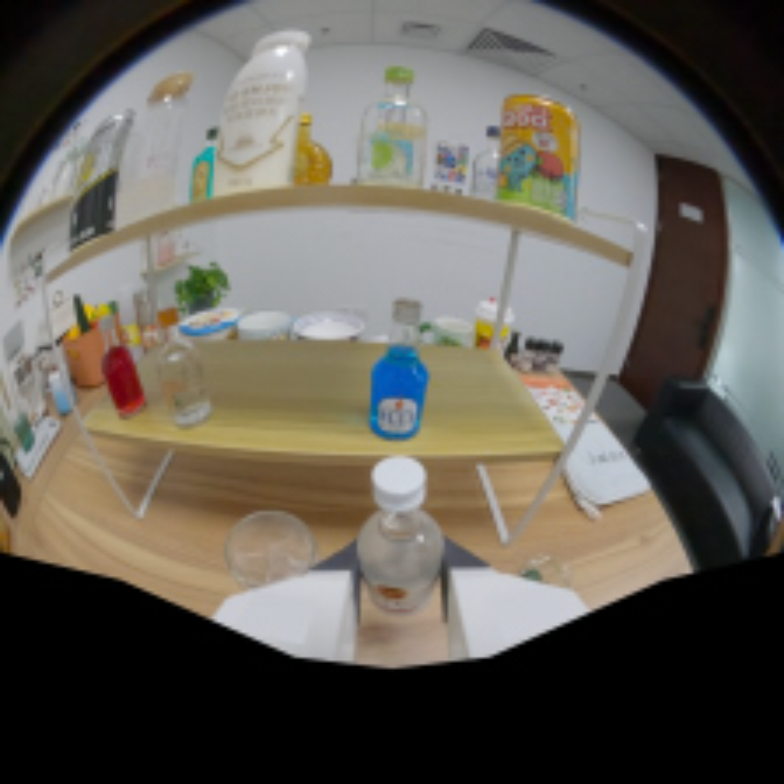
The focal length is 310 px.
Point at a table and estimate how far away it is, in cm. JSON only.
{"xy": [159, 526], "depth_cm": 27.2}
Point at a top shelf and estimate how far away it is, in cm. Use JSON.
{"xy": [351, 197], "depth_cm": 12.1}
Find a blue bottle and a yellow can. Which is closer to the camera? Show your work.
Blue bottle: pixel (400, 393), depth ≈ 20.2 cm
Yellow can: pixel (533, 155), depth ≈ 12.0 cm
Compare the depths: 12.0 < 20.2
Closer to the camera: yellow can
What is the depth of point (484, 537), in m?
0.326
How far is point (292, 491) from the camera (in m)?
0.363
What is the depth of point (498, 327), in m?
0.371
